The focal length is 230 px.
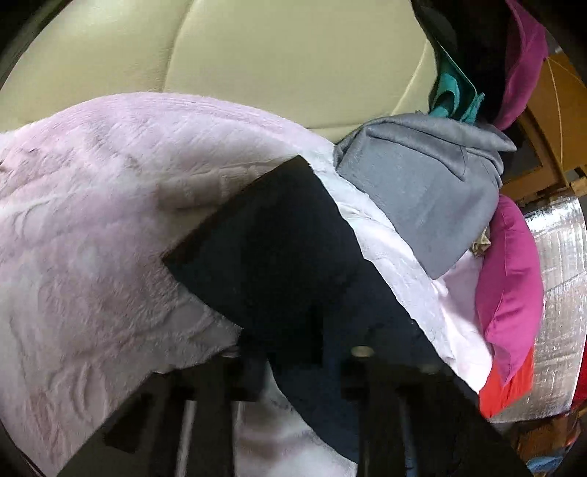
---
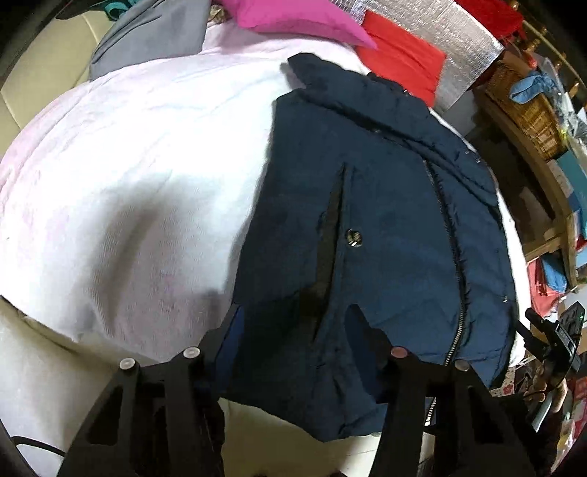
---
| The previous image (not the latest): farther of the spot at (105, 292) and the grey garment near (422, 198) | The grey garment near (422, 198) |
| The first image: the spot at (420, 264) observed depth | 27.8 cm |
